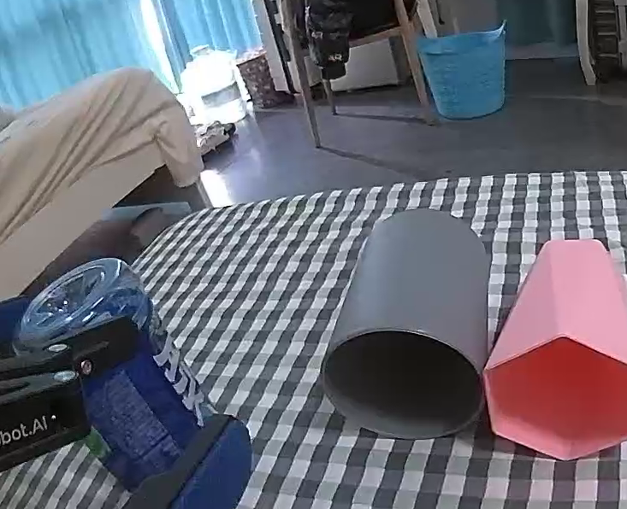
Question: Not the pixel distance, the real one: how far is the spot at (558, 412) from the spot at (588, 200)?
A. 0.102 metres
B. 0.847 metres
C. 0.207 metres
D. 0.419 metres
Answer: C

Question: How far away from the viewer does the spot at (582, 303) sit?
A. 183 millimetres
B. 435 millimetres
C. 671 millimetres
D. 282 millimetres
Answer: A

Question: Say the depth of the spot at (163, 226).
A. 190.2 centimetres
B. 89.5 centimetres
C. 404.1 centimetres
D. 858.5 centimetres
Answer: A

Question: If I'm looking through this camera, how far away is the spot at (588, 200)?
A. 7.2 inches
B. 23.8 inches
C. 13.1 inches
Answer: C

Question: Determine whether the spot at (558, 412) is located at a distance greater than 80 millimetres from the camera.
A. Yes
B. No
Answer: A

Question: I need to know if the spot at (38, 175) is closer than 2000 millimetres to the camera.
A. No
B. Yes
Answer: B

